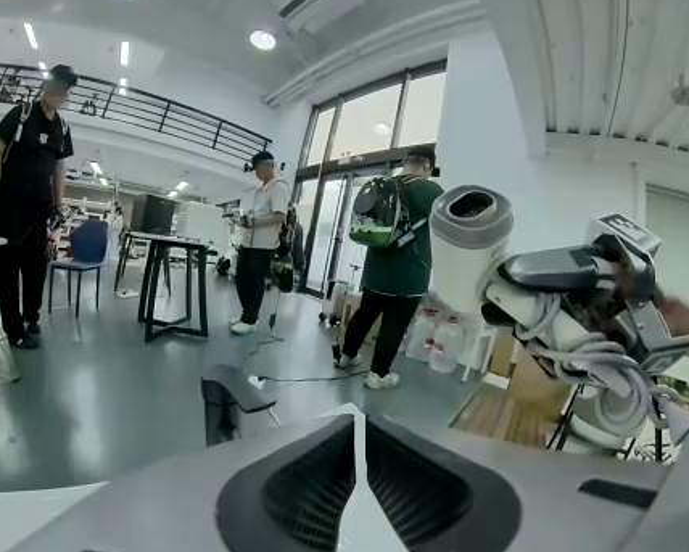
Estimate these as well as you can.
For the point at (206, 412) versus the point at (200, 255), the deeper object is the point at (200, 255).
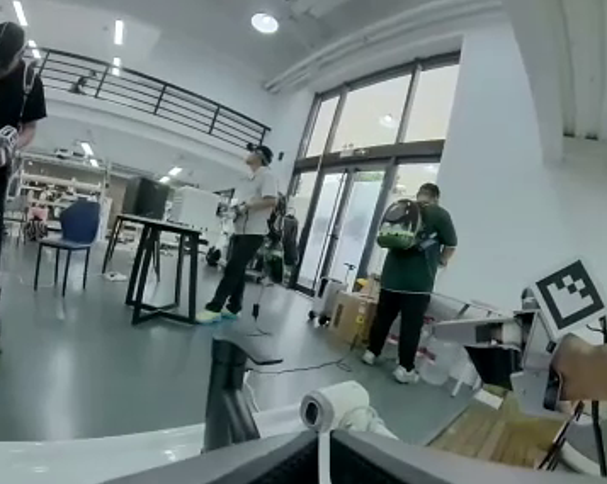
For the point at (444, 311) versus the point at (403, 384), the deeper object is the point at (444, 311).
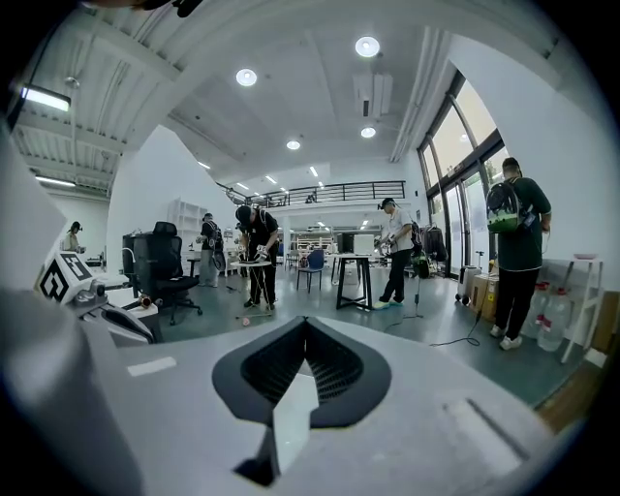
For the point at (279, 314) versus the point at (383, 286), the deeper object is the point at (383, 286).
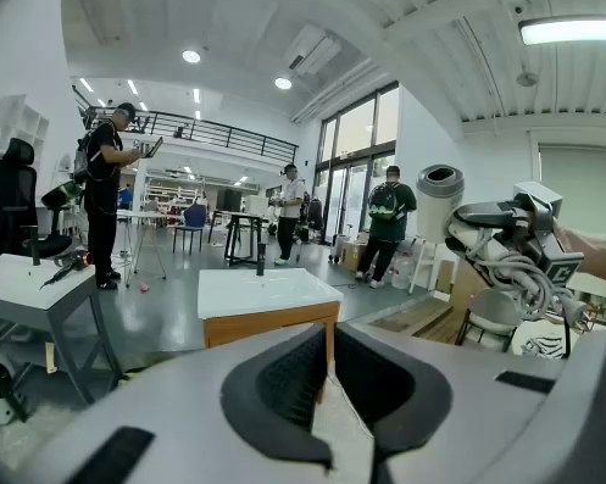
For the point at (200, 100) versus the point at (421, 120), the deeper object is the point at (200, 100).
